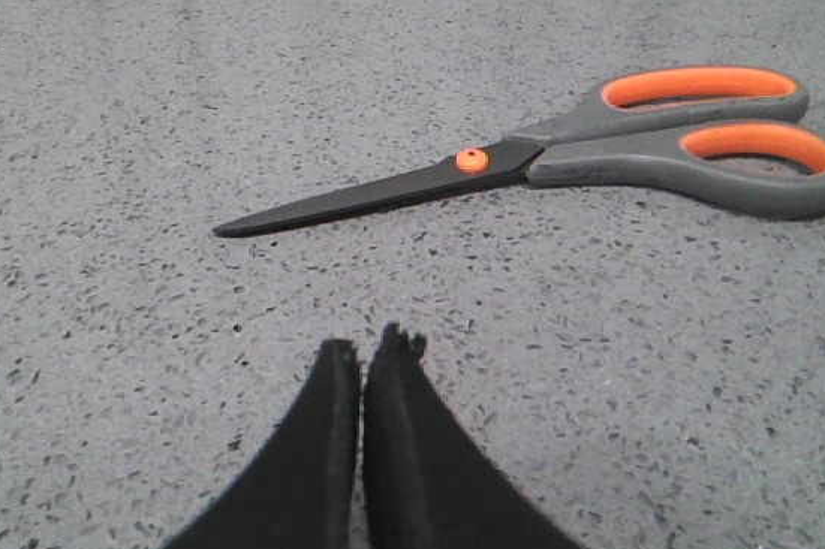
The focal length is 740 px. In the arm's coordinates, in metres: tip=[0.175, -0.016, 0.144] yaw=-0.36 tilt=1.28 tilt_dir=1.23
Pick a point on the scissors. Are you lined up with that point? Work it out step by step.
Scissors: pixel (589, 151)
Spot straight below the gripper: (365, 521)
Gap right in the picture ≈ 0.070 m
Gap up in the picture ≈ 0.116 m
Picture right, in the arm's axes = (cos(yaw), sin(yaw)) = (cos(-0.36), sin(-0.36)) = (0.936, -0.352)
Picture up, in the arm's axes = (-sin(yaw), cos(yaw)) = (0.352, 0.936)
Move = gap right × picture right + gap up × picture up = 0.070 × (0.936, -0.352) + 0.116 × (0.352, 0.936) = (0.106, 0.084) m
New position = tip + move = (0.175, -0.016) + (0.106, 0.084) = (0.281, 0.068) m
Distance to move = √(0.106² + 0.084²) = 0.135 m
Lined up (within 0.02 m)? 0.135 ≥ 0.02, so no
